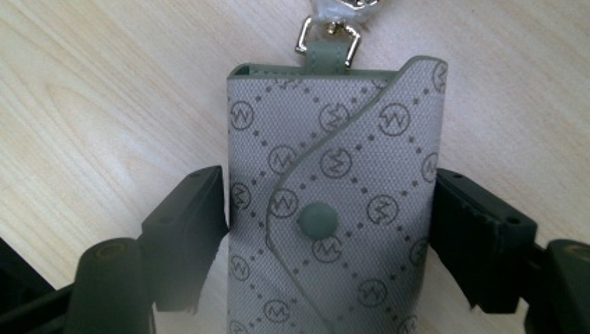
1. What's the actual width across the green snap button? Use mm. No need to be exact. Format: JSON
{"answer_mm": 11}
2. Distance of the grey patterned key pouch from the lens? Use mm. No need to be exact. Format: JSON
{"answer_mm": 82}
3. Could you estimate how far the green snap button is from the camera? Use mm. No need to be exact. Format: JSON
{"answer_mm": 82}
